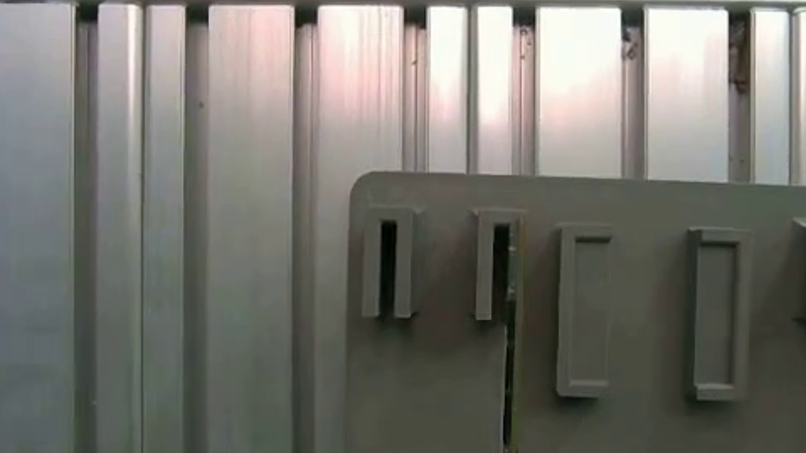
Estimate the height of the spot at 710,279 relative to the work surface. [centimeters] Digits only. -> 1.8
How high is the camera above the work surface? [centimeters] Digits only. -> 24.2
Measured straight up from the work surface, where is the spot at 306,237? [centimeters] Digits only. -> 0.0
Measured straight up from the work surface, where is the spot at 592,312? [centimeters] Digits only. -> 1.6
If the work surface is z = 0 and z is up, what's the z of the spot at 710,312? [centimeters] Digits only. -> 1.7
